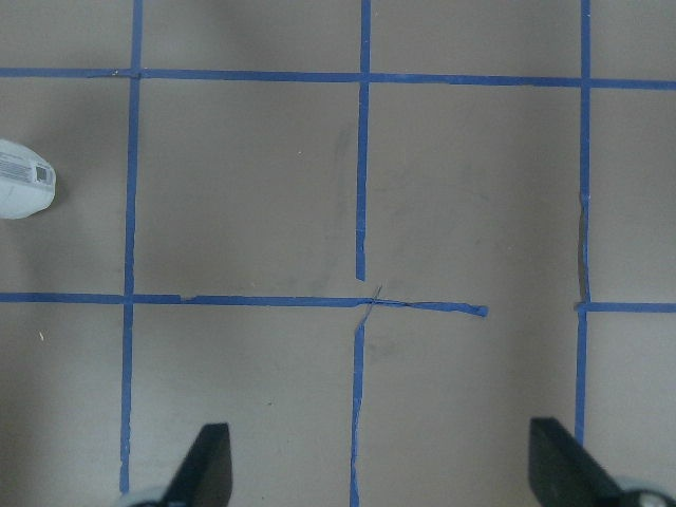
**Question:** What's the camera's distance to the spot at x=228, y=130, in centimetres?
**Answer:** 51.7 centimetres.

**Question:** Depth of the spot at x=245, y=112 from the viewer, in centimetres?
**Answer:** 51.7 centimetres.

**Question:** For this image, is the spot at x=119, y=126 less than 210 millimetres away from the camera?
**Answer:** No.

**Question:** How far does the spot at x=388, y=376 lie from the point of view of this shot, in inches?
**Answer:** 20.5 inches.

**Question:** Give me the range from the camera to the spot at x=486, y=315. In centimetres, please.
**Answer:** 52.1 centimetres.

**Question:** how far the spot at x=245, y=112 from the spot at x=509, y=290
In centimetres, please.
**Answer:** 33.7 centimetres.

